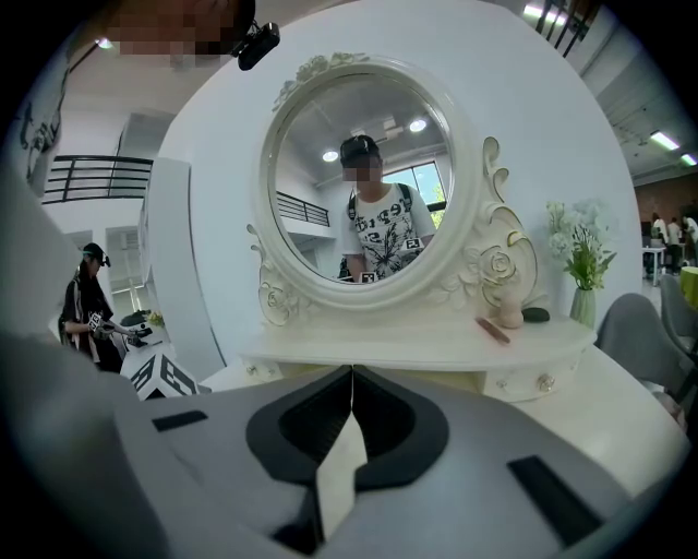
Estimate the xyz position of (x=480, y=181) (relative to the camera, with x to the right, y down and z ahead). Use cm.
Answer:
(21.9, -16.8, 21.2)

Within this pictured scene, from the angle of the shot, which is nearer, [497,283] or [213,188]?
[497,283]

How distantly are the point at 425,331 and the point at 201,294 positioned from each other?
1.127 metres

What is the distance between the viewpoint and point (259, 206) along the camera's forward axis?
15.49 inches

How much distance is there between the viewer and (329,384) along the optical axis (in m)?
0.081

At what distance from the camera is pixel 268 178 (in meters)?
0.398

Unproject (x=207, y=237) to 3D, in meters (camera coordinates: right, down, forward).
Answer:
(-0.688, -0.208, 0.628)

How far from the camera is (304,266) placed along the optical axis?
15.47 inches

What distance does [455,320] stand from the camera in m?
0.277

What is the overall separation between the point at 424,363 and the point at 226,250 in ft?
2.407

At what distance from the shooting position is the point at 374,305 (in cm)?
32.1

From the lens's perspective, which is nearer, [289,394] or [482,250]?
[289,394]

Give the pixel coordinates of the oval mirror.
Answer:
(360, 176)

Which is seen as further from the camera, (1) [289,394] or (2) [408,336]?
(2) [408,336]

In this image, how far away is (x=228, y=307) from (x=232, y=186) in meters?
0.503

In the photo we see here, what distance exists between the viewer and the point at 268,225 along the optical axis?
15.63 inches

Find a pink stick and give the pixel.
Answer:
[492,330]

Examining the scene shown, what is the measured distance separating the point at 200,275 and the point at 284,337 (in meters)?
0.774

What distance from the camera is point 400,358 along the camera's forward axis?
234mm
